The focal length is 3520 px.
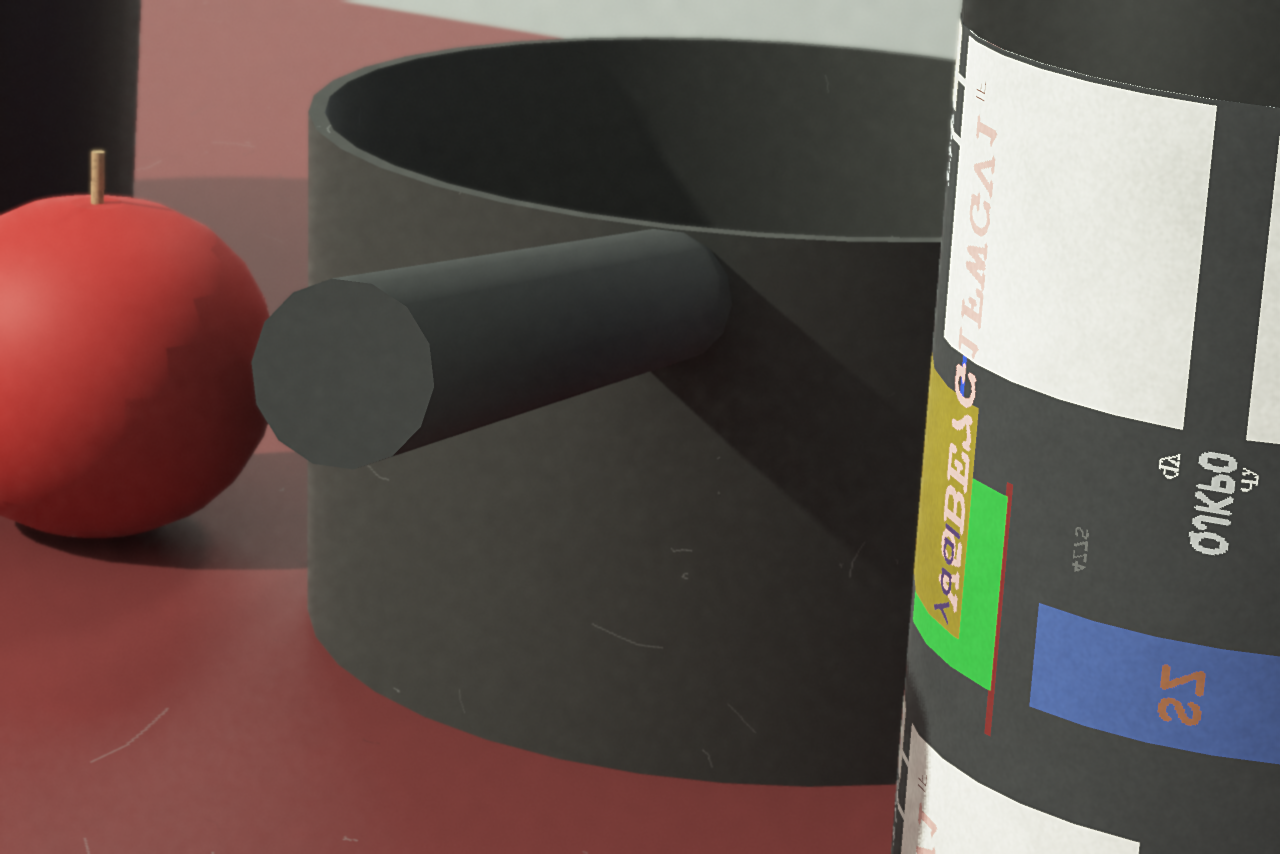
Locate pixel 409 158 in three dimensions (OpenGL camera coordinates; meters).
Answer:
(-0.045, 0.052, -0.687)

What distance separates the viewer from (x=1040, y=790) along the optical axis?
16.17 inches

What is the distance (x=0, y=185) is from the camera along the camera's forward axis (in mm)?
751

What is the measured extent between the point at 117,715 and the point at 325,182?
9.9 cm

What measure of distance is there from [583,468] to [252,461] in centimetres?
18.0

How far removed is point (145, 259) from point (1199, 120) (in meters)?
0.323

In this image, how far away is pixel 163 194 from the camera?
968 mm

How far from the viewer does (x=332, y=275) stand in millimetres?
615

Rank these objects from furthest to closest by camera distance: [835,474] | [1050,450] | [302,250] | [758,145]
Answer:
[302,250] → [758,145] → [835,474] → [1050,450]

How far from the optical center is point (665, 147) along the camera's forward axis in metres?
0.723

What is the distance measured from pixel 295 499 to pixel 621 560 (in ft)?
0.509

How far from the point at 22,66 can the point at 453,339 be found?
363 millimetres

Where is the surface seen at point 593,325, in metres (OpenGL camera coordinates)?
(-0.006, 0.014, -0.475)

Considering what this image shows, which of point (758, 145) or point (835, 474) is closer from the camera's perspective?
point (835, 474)

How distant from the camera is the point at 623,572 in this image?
582mm

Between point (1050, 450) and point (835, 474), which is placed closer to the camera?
point (1050, 450)

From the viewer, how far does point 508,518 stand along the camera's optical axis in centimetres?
58.9

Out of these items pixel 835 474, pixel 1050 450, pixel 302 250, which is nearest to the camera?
pixel 1050 450

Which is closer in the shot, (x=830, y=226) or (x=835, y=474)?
(x=835, y=474)

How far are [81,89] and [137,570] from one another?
0.141m

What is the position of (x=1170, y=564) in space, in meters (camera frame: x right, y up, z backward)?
(0.059, -0.015, -0.394)

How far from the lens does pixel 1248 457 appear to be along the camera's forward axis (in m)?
0.388

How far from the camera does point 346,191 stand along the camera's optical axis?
1.983 feet
